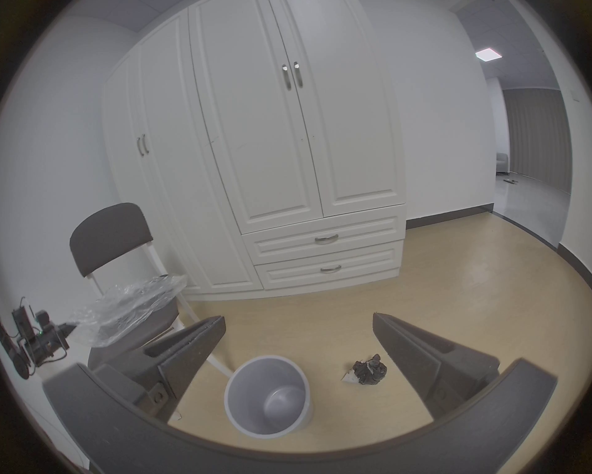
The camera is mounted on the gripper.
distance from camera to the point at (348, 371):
0.479 m
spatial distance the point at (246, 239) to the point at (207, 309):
0.614 m
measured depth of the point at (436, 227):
1.158 m
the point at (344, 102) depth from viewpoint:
0.492 m
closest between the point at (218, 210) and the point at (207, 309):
The point at (218, 210)
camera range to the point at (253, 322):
0.801 m
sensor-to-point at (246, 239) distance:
0.767 m
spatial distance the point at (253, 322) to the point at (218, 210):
0.613 m
